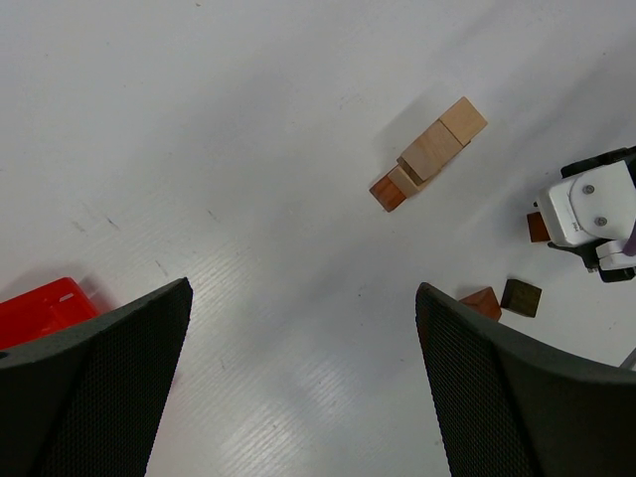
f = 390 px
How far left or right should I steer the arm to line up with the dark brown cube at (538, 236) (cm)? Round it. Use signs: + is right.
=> +23
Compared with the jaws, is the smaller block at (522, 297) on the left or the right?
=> right
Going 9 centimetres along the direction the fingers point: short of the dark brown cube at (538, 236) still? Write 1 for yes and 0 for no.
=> 1
